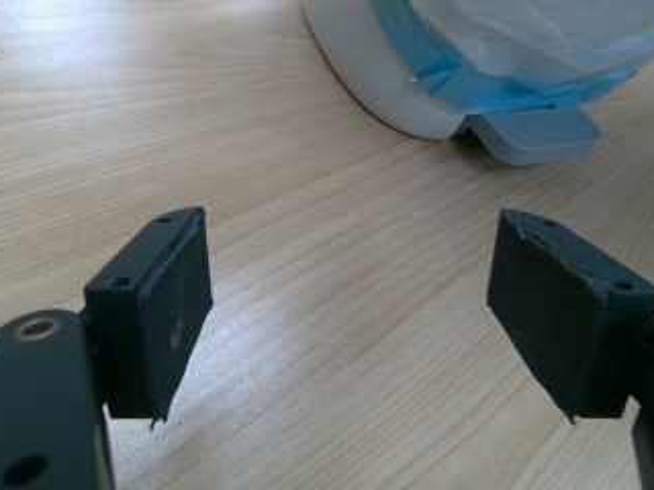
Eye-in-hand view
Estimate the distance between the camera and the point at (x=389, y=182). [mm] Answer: 219 mm.
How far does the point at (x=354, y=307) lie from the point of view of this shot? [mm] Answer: 177 mm.
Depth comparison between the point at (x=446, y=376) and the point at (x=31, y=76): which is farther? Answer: The point at (x=31, y=76).
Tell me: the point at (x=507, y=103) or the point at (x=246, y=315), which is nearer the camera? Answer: The point at (x=246, y=315).
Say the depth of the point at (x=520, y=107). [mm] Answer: 226 mm.
